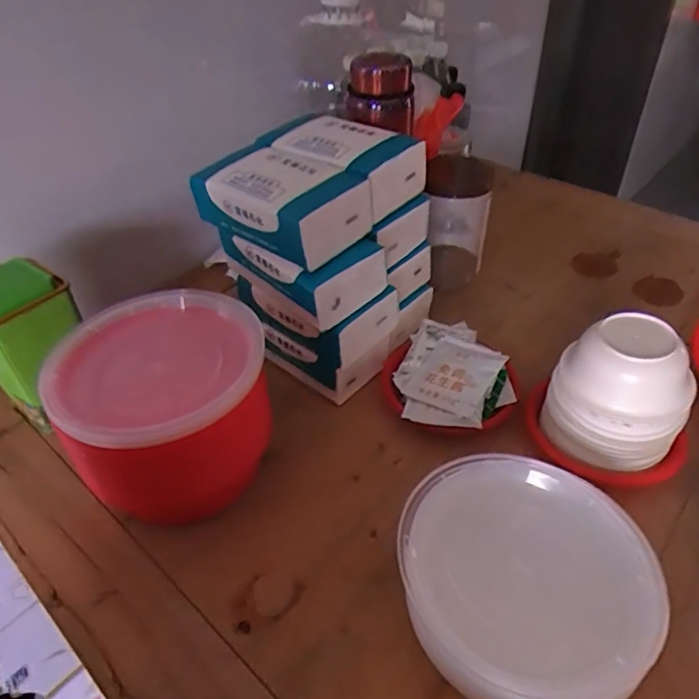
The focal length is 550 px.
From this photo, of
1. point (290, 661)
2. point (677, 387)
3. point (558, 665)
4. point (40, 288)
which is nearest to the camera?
point (558, 665)

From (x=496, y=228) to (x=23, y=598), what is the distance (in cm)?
86.2

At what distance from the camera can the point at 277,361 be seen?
2.074 feet

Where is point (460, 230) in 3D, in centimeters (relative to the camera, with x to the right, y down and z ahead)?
(16.7, -18.0, 82.4)

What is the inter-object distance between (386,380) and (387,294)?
0.10 metres

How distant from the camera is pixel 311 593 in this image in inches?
17.16

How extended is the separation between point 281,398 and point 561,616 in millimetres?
364

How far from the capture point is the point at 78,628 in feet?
1.42

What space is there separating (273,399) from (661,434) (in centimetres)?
39.1

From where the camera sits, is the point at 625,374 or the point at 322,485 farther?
the point at 322,485

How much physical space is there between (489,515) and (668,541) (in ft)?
0.56

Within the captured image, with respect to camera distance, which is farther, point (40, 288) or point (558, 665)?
point (40, 288)

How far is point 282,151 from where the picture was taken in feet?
1.81

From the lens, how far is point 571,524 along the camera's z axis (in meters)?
0.40

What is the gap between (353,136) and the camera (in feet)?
1.85

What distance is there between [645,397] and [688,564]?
141 millimetres

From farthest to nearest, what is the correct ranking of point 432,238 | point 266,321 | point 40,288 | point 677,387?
point 432,238 > point 266,321 > point 40,288 > point 677,387

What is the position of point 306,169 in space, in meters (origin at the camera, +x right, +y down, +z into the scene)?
(-0.040, -0.169, 0.513)

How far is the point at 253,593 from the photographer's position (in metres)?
0.44

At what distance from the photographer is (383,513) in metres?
0.49

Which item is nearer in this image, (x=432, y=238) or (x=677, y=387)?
(x=677, y=387)

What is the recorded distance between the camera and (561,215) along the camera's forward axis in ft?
3.00

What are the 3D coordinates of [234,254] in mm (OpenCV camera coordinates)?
(-120, -99, 570)
